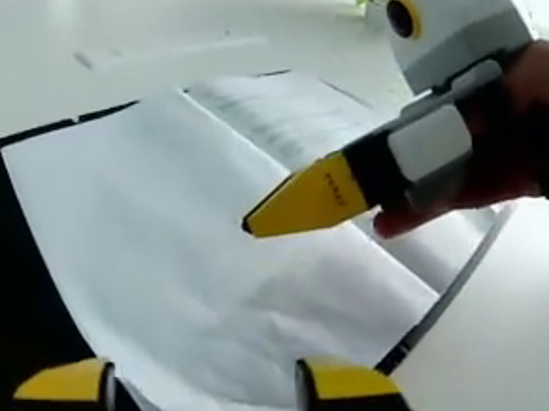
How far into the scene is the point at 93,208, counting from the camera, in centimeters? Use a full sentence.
Seen from the camera, the point at 93,208 lies at a depth of 24.4 cm.

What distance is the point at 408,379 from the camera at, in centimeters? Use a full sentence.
Relative to the camera, the point at 408,379 sits at a depth of 20.2 cm.

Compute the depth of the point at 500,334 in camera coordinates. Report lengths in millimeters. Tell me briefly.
The depth of the point at 500,334 is 236 mm.

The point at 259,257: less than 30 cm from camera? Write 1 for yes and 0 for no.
1

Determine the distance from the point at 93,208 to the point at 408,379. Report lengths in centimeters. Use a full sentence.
The vector from the point at 93,208 to the point at 408,379 has a length of 22.4 cm.

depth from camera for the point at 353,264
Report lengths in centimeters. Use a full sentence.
The point at 353,264 has a depth from the camera of 24.8 cm.

